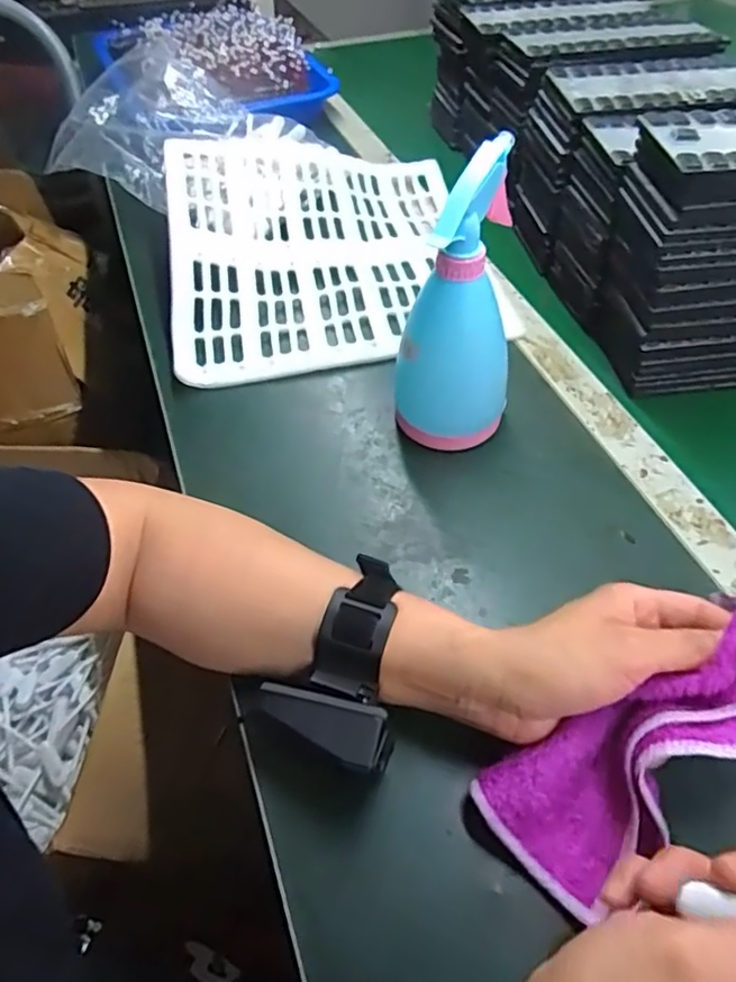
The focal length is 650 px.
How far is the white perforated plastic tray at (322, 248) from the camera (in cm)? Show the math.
Edges: (168, 258), (435, 258)
Actual size ≈ 26.3 cm
Apparent size = 435 − 168 = 267 px
Distance = focal length × actual size / apparent size = 650 × 26.3 / 267 = 64.0 cm
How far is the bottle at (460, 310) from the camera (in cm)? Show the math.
Edges: (480, 145), (472, 449)
Actual size ≈ 20.7 cm
Apparent size = √((480 − 472)² + (449 − 145)²) = 304 px
Distance = focal length × actual size / apparent size = 650 × 20.7 / 304 = 44.3 cm
